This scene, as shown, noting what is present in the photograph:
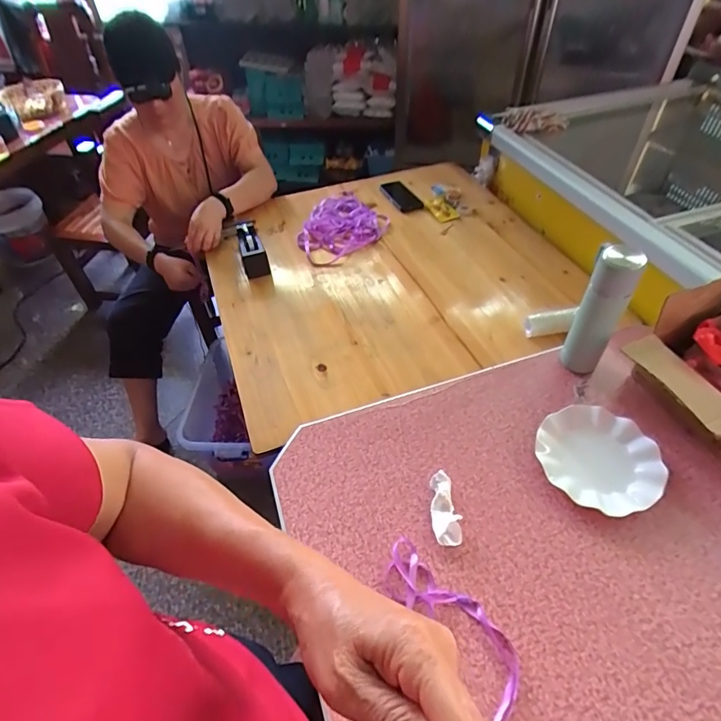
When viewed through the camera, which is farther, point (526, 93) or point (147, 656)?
point (526, 93)

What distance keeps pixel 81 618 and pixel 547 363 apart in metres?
0.805

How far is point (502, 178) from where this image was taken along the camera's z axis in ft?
3.999

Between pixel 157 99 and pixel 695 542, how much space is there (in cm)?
155.3

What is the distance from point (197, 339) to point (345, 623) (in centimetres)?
173.7

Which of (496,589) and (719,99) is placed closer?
(496,589)

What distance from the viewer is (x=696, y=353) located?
0.736m

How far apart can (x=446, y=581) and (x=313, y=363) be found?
0.464 metres

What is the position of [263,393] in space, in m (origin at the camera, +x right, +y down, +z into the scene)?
(-0.186, 0.063, 0.862)

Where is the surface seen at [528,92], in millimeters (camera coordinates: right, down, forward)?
(609, -972, 1633)

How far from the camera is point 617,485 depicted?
0.676 m

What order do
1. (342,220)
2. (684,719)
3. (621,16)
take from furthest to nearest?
(621,16) > (342,220) > (684,719)

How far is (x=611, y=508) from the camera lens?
650mm

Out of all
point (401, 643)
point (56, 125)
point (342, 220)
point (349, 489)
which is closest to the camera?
point (401, 643)

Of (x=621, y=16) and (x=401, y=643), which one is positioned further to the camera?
(x=621, y=16)

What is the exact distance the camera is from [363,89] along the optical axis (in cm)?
182.8

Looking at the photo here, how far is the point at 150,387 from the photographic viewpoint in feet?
5.964

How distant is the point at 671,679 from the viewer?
1.727ft

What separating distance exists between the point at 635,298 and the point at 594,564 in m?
0.538

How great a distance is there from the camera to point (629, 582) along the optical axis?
0.598m

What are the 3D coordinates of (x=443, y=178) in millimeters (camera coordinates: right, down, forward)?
(242, -533, 1315)

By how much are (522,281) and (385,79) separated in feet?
4.189

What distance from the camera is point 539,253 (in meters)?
1.078
